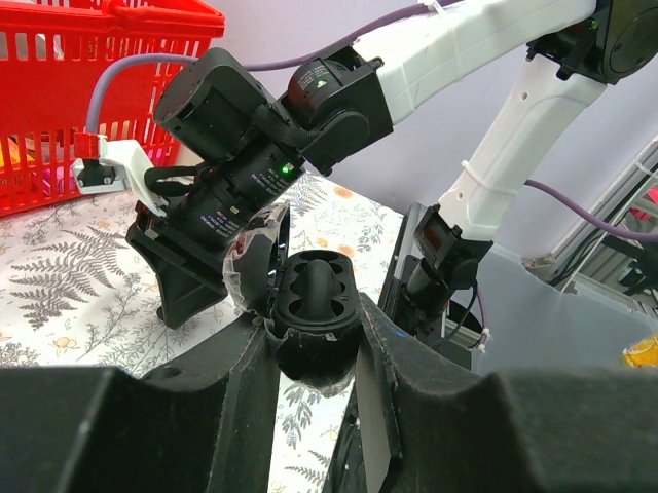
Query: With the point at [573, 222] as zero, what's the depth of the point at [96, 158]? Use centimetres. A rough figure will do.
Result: -44
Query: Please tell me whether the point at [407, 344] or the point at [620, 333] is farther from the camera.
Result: point at [620, 333]
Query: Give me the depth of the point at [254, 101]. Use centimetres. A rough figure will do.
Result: 28
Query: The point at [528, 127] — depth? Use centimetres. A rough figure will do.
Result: 39
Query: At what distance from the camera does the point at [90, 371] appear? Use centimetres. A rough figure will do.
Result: 3
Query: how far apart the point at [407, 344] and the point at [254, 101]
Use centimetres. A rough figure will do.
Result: 24
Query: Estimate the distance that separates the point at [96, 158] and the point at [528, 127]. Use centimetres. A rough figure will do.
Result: 38
